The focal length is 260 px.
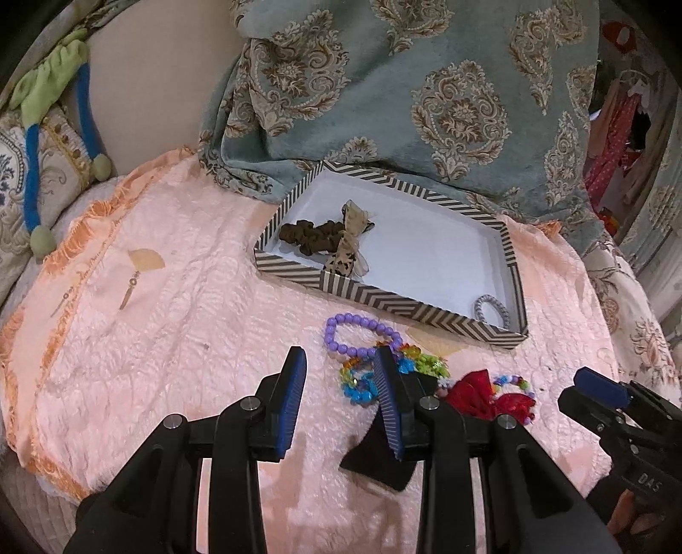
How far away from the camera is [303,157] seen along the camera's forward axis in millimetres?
417

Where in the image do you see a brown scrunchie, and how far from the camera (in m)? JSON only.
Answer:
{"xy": [307, 235], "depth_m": 0.312}

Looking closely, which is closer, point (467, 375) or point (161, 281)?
point (467, 375)

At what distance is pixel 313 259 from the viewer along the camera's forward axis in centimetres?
31.5

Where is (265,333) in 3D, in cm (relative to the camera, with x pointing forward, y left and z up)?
(23.6, 7.1, -5.3)

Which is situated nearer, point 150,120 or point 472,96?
point 472,96

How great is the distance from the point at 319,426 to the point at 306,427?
0.011m

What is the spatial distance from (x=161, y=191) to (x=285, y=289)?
0.310 meters

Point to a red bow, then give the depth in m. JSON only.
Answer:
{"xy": [491, 397], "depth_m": 0.192}

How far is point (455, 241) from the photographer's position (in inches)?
14.90

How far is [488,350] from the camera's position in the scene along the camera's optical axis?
10.43 inches

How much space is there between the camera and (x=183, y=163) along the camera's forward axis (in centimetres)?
40.5

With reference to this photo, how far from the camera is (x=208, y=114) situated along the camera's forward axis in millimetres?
356

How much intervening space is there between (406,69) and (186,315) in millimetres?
509

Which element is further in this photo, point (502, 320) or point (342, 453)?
point (502, 320)

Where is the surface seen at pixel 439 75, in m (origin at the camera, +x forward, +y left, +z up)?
(0.345, -0.177, 0.367)

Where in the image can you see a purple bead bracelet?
(358, 337)

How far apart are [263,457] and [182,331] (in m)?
0.197

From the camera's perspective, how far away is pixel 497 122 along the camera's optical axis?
14.81 inches

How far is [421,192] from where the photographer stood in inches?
15.77

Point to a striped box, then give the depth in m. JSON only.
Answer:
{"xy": [384, 299], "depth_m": 0.265}
